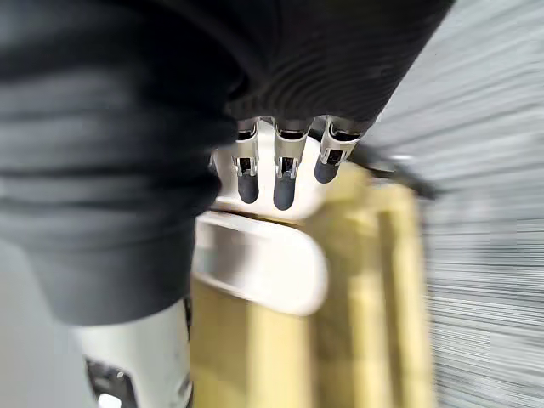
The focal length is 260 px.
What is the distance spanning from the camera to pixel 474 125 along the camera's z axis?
0.538m

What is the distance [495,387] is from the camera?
0.472m

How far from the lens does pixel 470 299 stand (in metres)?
0.521

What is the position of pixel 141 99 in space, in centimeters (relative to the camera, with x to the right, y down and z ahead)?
(-2.0, -1.8, 4.1)

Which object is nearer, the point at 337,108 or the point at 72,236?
the point at 72,236

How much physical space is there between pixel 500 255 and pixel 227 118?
0.643 metres

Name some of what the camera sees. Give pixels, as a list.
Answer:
- pale slipper (264, 263)

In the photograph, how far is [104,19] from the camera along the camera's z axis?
0.109 ft

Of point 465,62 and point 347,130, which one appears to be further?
point 465,62

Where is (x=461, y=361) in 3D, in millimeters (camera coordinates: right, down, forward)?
(404, 306, 522)

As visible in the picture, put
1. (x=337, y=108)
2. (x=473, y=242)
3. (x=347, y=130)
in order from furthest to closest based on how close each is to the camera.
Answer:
(x=473, y=242) → (x=347, y=130) → (x=337, y=108)

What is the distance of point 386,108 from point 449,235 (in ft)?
1.195

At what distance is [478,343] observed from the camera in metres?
0.503

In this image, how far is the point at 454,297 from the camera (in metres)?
0.542

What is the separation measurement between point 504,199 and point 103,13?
66.9 cm

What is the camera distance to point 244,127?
10.1 cm

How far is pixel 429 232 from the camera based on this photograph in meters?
0.590

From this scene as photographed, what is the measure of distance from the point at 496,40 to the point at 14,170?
78.1cm
